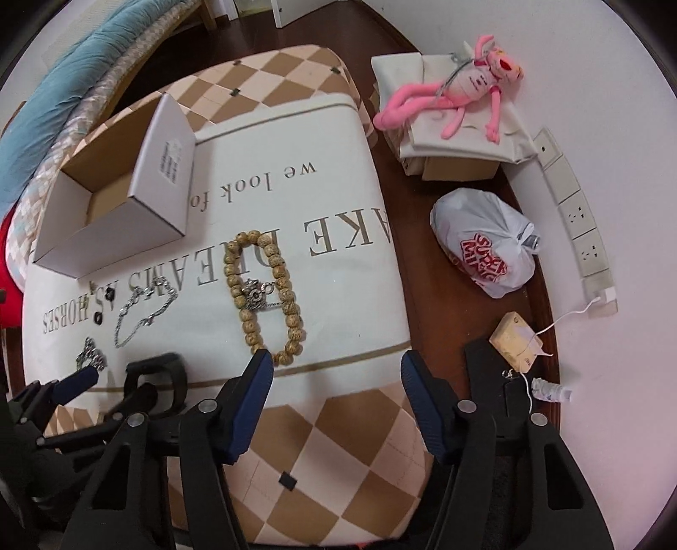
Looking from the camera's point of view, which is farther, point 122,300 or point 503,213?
point 503,213

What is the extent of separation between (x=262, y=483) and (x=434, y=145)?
2.037 feet

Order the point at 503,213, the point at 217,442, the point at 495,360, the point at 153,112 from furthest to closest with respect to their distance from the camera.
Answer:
the point at 495,360, the point at 503,213, the point at 153,112, the point at 217,442

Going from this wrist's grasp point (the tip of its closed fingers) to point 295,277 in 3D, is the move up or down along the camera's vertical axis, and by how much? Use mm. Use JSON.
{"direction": "up", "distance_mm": 44}

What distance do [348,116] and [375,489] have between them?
0.316 meters

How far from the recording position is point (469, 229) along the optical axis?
50.4 centimetres

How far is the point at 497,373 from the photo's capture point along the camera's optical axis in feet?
1.787

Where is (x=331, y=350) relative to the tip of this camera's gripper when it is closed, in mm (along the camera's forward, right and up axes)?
(39, -4, -4)

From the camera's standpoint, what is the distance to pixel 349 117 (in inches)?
8.23

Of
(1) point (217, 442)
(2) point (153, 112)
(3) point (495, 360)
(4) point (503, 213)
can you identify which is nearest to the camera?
(1) point (217, 442)

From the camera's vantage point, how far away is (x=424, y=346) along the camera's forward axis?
0.594 metres

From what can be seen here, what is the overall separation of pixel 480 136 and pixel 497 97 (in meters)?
0.129

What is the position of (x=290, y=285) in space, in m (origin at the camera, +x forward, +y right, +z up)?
(0.178, -0.031, 0.002)

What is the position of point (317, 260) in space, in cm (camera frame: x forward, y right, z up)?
(18.0, -1.3, 1.9)

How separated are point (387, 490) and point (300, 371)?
0.114 m

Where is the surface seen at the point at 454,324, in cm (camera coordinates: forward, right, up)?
(60.1, 29.5, -9.0)

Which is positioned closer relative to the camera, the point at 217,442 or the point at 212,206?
the point at 217,442

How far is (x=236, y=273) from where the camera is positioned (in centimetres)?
18.1

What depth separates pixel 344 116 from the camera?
209mm

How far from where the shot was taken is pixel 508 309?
598mm

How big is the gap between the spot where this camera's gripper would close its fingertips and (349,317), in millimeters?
47

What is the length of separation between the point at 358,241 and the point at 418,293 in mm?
478

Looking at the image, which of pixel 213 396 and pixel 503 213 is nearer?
pixel 213 396

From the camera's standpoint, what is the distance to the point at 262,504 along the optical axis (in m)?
0.145

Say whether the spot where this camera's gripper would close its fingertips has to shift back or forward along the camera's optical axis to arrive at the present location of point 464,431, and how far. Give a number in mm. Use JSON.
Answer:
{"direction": "back", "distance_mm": 64}

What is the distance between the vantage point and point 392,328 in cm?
17.0

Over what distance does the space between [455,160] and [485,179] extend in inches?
7.36
